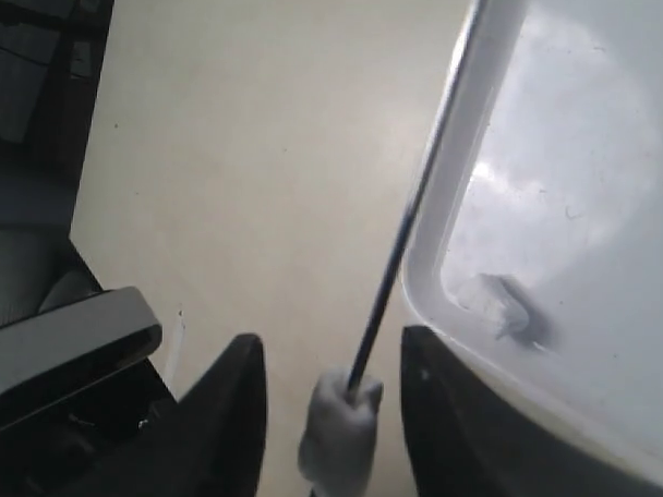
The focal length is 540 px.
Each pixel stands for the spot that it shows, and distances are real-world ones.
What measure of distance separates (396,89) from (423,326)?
0.656 feet

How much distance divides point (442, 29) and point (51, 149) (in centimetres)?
158.1

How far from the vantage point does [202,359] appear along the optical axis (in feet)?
1.437

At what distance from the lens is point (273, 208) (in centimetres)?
37.4

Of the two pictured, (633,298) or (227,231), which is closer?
(633,298)

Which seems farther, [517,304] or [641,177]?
[517,304]

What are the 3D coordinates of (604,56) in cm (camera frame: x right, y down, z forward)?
(10.4, -7.4, 20.5)

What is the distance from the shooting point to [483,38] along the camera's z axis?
0.242 meters

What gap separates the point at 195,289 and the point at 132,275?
0.475ft

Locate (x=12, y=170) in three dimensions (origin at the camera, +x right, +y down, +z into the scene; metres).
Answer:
(-0.838, -0.205, 1.411)

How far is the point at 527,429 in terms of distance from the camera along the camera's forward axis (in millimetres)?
78

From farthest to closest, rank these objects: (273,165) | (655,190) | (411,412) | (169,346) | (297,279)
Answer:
1. (169,346)
2. (273,165)
3. (297,279)
4. (655,190)
5. (411,412)

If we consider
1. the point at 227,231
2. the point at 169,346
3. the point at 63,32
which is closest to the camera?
the point at 227,231

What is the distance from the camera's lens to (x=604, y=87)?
0.671 feet

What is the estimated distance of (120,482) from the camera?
67 millimetres

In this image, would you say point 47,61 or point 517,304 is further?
point 47,61

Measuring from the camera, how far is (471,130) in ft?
0.814

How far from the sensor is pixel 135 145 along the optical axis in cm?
58.5

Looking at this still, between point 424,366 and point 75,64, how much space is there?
5.434 ft

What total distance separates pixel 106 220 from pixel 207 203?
10.01 inches

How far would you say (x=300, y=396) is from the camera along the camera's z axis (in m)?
0.338

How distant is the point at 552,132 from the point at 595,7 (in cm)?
5.0

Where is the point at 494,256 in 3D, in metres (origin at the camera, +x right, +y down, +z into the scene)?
(0.071, 0.003, 0.237)
